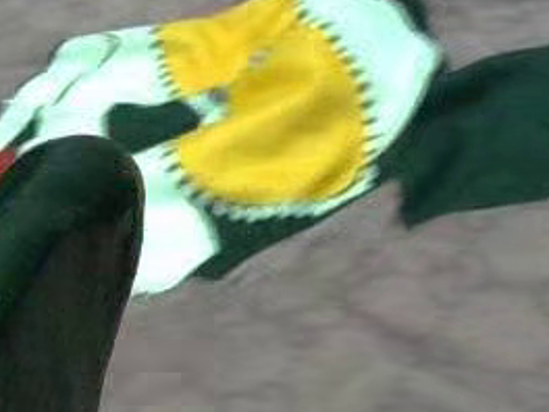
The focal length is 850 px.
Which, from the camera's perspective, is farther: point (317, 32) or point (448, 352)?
point (317, 32)

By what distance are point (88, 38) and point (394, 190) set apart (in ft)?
0.58

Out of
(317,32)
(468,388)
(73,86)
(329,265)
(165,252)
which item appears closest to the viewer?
(468,388)

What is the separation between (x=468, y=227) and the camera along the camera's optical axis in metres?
0.21

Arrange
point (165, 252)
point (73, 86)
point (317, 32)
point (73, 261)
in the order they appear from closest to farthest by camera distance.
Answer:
1. point (73, 261)
2. point (165, 252)
3. point (317, 32)
4. point (73, 86)

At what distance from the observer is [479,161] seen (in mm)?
249

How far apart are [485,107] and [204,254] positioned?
100 millimetres

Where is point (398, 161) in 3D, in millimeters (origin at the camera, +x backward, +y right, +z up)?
(-260, 38, 14)

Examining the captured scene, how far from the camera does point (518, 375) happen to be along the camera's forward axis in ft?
0.57

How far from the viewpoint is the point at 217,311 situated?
22.3cm

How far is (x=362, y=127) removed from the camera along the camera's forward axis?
0.894 feet

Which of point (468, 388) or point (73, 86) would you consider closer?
point (468, 388)

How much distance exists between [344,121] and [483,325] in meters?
0.11

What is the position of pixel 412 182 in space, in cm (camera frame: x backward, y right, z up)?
(-25.1, 4.1, 0.7)

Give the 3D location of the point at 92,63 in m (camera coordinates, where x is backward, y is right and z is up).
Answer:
(-0.353, -0.075, 0.059)

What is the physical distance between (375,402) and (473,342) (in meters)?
0.03

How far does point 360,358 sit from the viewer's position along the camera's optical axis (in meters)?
0.19

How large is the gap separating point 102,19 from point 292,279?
201mm

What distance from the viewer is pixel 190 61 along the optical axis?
34.1 centimetres

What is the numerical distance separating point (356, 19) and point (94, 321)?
242 millimetres

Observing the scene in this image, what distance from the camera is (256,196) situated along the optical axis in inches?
10.46

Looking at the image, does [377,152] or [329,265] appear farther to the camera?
[377,152]

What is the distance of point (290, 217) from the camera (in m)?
0.26
